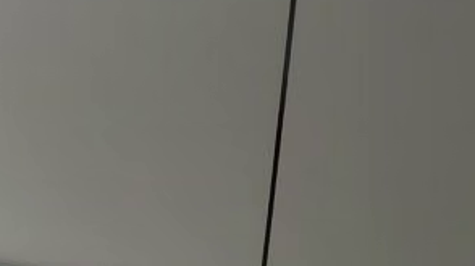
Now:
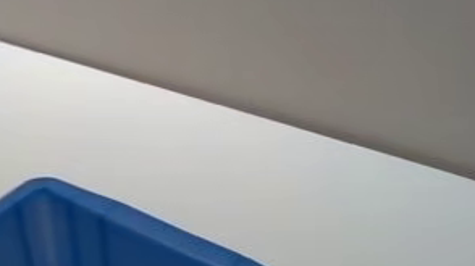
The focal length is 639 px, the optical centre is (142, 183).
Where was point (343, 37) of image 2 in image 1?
[36, 197]
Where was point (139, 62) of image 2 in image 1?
out of view
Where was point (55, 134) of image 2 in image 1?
out of view
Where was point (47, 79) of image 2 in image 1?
out of view
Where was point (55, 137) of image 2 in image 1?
out of view
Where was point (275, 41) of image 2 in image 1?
out of view
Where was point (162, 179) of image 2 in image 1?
out of view
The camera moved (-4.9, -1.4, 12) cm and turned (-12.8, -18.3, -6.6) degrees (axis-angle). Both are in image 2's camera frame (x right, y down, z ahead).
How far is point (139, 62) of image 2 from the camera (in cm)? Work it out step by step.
Same point in image 1: out of view, so can't triangulate
Depth ≈ 58.6 cm
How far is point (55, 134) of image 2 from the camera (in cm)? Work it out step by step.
Same point in image 1: out of view, so can't triangulate
Depth ≈ 52.1 cm
